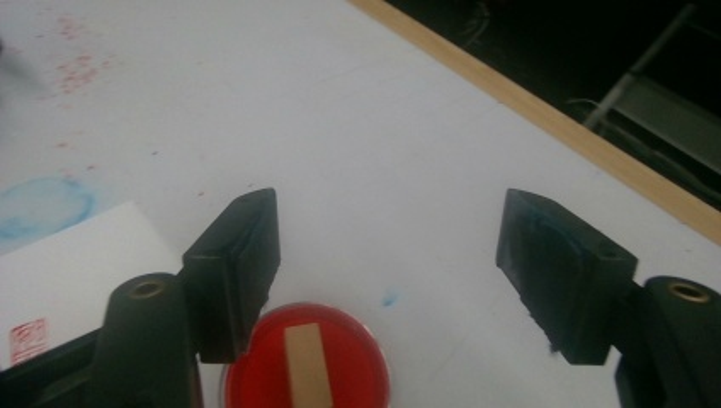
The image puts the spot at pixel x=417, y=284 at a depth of 9.2 in.
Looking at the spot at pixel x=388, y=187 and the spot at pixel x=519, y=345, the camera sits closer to the spot at pixel x=519, y=345.
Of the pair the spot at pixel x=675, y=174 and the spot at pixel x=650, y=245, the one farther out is the spot at pixel x=675, y=174.
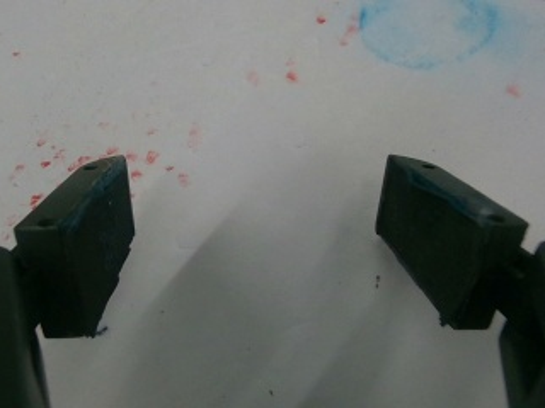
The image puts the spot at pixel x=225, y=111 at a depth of 5.4 in.
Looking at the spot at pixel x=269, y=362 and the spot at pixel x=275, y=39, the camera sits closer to the spot at pixel x=269, y=362.
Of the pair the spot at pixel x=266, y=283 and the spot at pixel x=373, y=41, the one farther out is the spot at pixel x=373, y=41.
